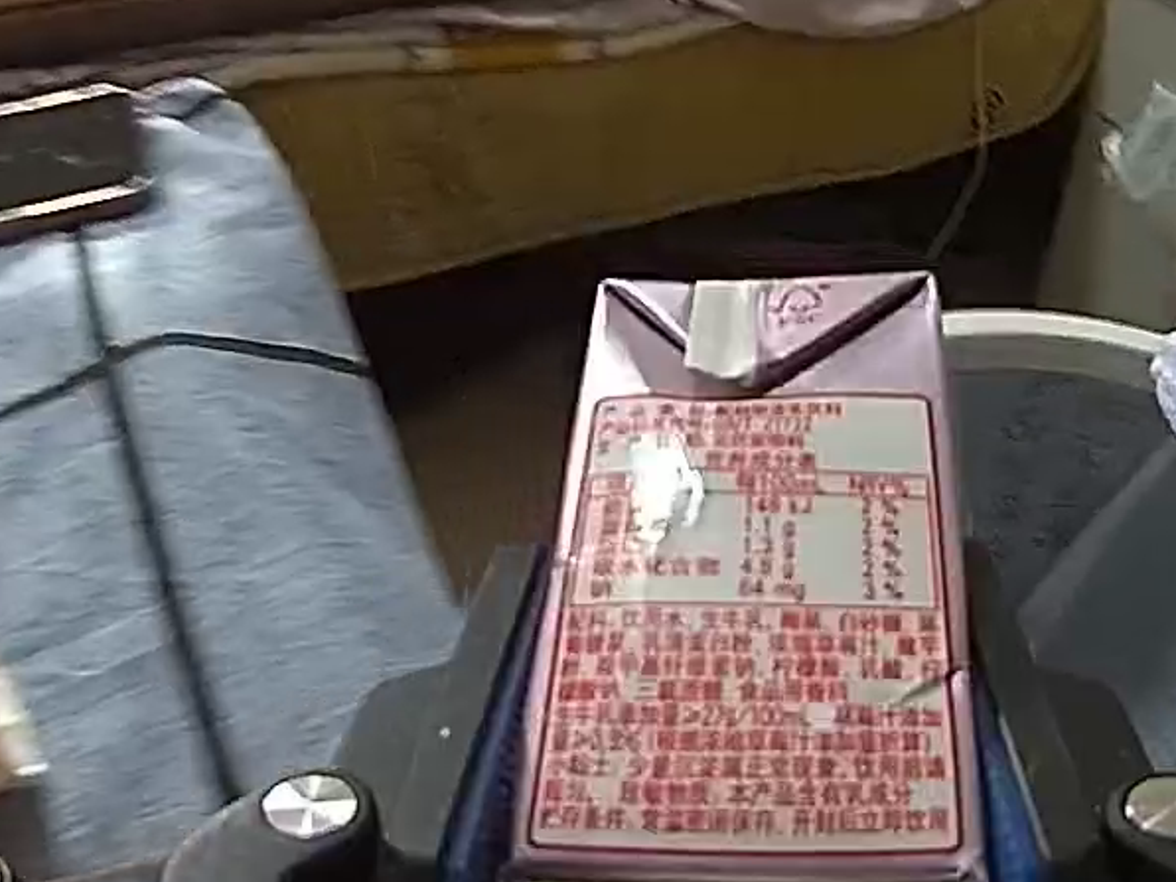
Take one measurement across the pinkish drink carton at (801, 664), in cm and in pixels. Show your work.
Physical span ≈ 3.5 cm
Edges: (532, 673), (968, 659)
Span in the image = sqrt((968 - 532)^2 + (673 - 659)^2) = 436 px
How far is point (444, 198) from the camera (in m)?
0.825
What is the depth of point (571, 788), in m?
0.085
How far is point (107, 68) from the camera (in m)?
0.680
